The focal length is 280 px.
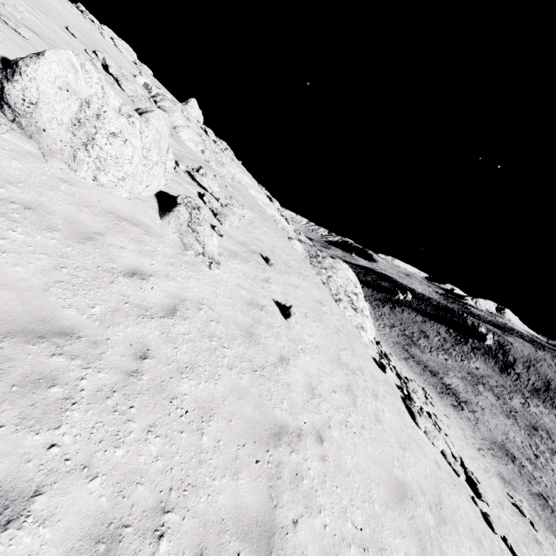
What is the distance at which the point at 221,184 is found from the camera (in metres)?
17.3

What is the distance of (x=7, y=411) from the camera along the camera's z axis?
295 centimetres

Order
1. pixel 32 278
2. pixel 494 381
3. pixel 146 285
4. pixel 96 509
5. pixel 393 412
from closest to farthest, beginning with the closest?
1. pixel 96 509
2. pixel 32 278
3. pixel 146 285
4. pixel 393 412
5. pixel 494 381

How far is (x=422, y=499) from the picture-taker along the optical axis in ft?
24.4

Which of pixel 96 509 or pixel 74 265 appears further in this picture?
pixel 74 265

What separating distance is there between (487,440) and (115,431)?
4289 centimetres

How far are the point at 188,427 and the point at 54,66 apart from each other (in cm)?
788

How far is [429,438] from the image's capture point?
1276 centimetres

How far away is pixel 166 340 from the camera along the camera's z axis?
17.0ft

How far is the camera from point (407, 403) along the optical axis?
13.6 metres

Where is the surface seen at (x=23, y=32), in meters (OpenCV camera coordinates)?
(-9.18, -8.86, 10.04)

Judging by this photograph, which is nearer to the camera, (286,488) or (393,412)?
(286,488)

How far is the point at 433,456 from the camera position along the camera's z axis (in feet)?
36.6

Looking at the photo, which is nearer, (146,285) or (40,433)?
(40,433)

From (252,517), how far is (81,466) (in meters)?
2.33

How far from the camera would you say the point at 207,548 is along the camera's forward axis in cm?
322

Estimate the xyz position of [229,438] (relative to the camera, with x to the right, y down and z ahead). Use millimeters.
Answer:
(-789, 2622, 4547)

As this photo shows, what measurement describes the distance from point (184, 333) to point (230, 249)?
18.3ft

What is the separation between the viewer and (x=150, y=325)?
5199mm

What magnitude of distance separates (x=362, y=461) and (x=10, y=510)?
6555 millimetres

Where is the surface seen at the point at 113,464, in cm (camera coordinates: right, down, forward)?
(-192, 217, 324)

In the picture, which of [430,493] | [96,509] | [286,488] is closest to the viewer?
[96,509]

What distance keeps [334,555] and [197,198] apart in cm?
1212
